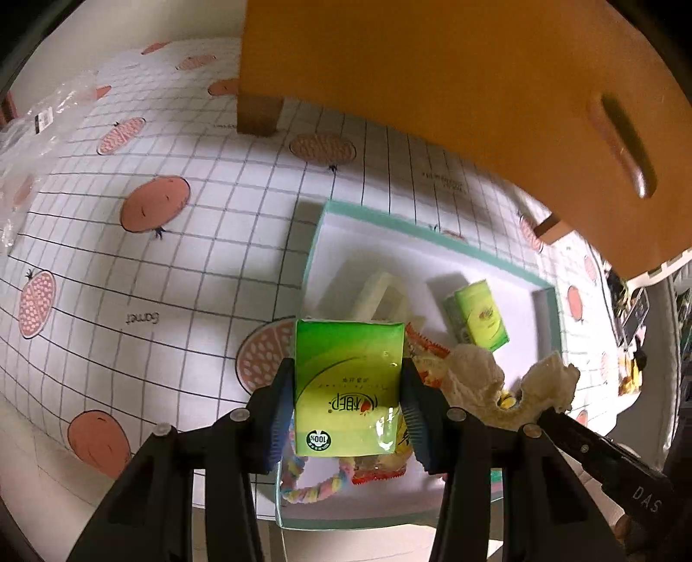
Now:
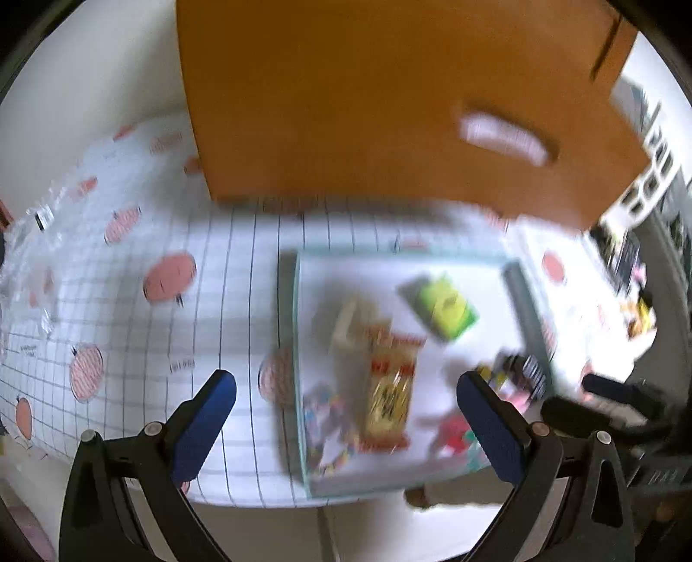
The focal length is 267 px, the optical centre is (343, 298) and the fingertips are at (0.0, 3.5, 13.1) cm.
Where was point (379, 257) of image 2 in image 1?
[417, 235]
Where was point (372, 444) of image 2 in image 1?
[367, 470]
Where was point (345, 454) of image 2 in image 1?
[335, 480]
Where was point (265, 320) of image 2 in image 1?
[262, 279]
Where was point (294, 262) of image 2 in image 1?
[317, 215]
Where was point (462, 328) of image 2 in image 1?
[492, 348]
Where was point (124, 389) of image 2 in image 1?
[71, 332]
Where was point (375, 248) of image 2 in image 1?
[413, 224]
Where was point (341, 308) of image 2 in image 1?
[364, 285]
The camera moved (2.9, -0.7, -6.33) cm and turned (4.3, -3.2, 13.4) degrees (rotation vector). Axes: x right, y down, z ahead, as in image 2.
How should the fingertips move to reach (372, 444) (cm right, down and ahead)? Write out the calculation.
Match in image 1: (367, 470)
Lens distortion: too large to triangulate
Depth ≈ 22.1 cm
Right of the camera ≈ 2.6 cm
Down from the camera ≈ 13.7 cm
Offset = (right, down, depth) - fingertips = (2.6, 13.7, 22.1) - (0.0, 3.5, 13.1) = (2.6, 10.2, 9.0) cm
Between the fingers? no
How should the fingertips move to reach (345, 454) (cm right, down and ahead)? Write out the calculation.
Match in image 1: (335, 480)
Lens distortion: too large to triangulate
Depth ≈ 21.8 cm
Right of the camera ≈ 0.1 cm
Down from the camera ≈ 14.6 cm
Offset = (right, down, depth) - fingertips = (0.1, 14.6, 21.8) - (0.0, 3.5, 13.1) = (0.1, 11.1, 8.7) cm
Between the fingers? no
